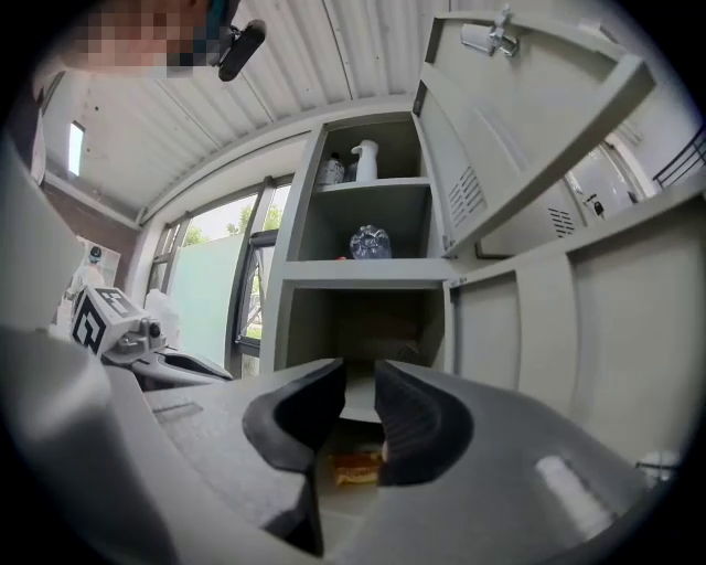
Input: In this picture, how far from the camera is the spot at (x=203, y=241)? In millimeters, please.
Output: 1603 mm.
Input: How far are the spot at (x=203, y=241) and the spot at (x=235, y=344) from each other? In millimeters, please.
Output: 1466 mm.
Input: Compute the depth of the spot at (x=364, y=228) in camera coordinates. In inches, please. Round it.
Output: 10 in.
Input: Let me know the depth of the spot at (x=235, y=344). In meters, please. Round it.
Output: 1.06 m.
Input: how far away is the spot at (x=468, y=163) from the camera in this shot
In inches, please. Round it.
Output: 6 in.
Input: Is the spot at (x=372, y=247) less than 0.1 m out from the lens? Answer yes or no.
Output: No.
